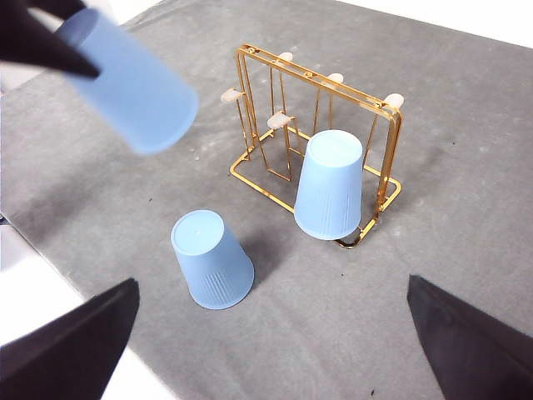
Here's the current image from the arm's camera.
* **Euclidean distance to the cup seen at (328, 197) from fingertips:** 271 mm
